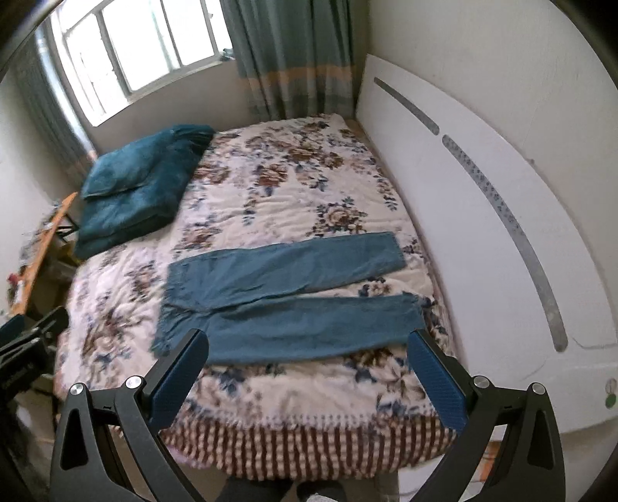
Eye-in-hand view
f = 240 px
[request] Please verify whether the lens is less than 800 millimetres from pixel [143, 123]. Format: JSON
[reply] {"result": false}
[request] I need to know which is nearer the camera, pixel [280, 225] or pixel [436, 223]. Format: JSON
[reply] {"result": "pixel [436, 223]"}
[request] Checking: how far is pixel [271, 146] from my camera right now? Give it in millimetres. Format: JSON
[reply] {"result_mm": 1181}
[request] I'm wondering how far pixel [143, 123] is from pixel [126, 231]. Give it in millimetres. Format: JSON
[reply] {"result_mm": 1141}
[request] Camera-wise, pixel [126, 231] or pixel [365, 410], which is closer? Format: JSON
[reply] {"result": "pixel [365, 410]"}
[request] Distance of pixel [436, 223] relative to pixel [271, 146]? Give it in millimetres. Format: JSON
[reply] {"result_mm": 930}
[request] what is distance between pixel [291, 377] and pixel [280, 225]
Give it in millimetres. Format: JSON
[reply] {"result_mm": 543}
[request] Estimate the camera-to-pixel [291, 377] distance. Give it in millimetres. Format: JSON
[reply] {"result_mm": 591}
